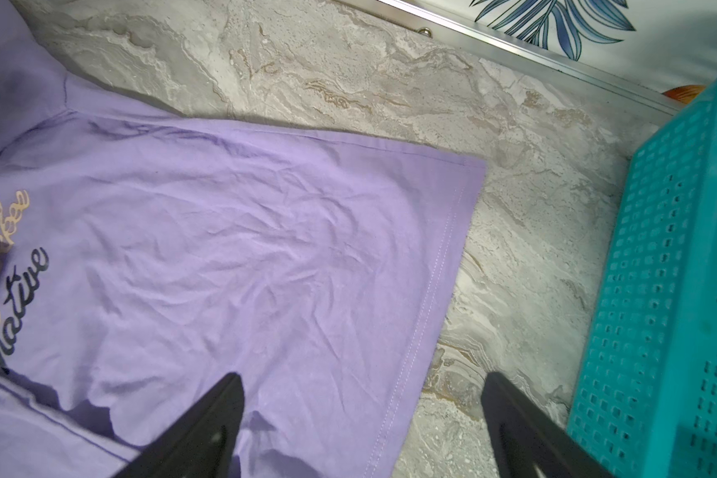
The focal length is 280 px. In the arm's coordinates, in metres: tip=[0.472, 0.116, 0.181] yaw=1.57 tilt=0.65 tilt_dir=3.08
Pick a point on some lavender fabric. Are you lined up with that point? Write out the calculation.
Lavender fabric: at (203, 249)
Going straight down, the gripper lands at: (360, 324)
Error right in the image ~ -0.152 m
Error up in the image ~ 0.065 m
Image right, in the arm's axes = (cos(yaw), sin(yaw)) = (cos(1.57), sin(1.57)) = (0.001, 1.000)
Image up, in the arm's axes = (-sin(yaw), cos(yaw)) = (-1.000, 0.001)
Move = error right * image right + error up * image up = -0.152 * (0.001, 1.000) + 0.065 * (-1.000, 0.001) = (-0.065, -0.152) m
New position = tip + move = (0.472, 0.116) + (-0.065, -0.152) = (0.407, -0.036) m
Distance to move = sqrt((-0.065)**2 + (-0.152)**2) = 0.165 m
Lined up (within 0.02 m)? 0.165 >= 0.02, so no
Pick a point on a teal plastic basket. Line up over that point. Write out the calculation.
Teal plastic basket: at (674, 415)
Going straight down, the gripper lands at: (360, 324)
Error right in the image ~ 0.173 m
Error up in the image ~ -0.032 m
Image right, in the arm's axes = (cos(yaw), sin(yaw)) = (cos(1.57), sin(1.57)) = (0.001, 1.000)
Image up, in the arm's axes = (-sin(yaw), cos(yaw)) = (-1.000, 0.001)
Move = error right * image right + error up * image up = 0.173 * (0.001, 1.000) + (-0.032) * (-1.000, 0.001) = (0.032, 0.173) m
New position = tip + move = (0.472, 0.116) + (0.032, 0.173) = (0.504, 0.289) m
Distance to move = sqrt(0.032**2 + 0.173**2) = 0.176 m
Already lined up (within 0.02 m)? 0.176 >= 0.02, so no
